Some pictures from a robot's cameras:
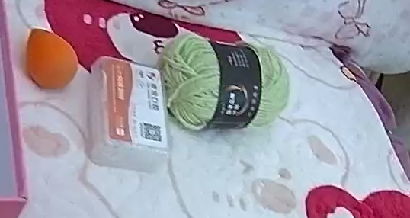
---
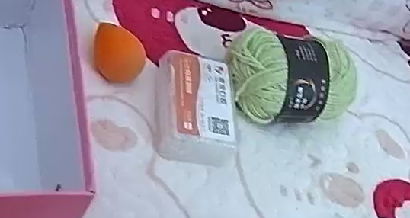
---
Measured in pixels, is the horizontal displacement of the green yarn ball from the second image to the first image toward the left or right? left
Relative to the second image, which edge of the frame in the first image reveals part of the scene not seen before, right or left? right
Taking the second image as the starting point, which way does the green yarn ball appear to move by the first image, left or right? left
